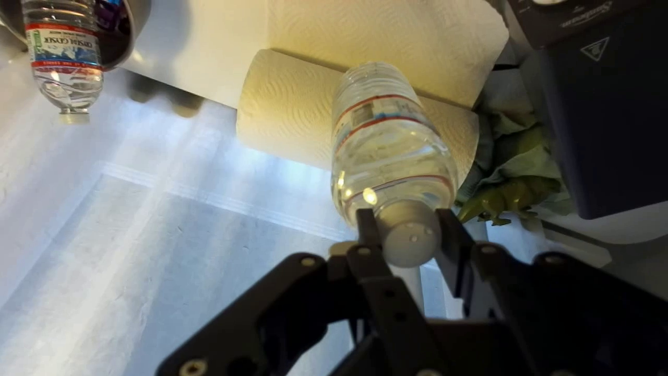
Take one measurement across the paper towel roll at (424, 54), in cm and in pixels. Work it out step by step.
True span ≈ 25.8 cm
Opposite edges: (286, 54), (499, 54)
Apparent span = 499 − 286 = 213 px
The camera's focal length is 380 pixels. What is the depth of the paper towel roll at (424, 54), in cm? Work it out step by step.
Depth = focal length × true span ÷ apparent span = 380 × 25.8 ÷ 213 = 46.0 cm
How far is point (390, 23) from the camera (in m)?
0.450
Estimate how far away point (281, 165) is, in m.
0.558
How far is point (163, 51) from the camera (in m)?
0.513
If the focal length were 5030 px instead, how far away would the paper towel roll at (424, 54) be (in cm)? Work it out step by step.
Depth = focal length × true span ÷ apparent span = 5030 × 25.8 ÷ 213 = 609.3 cm
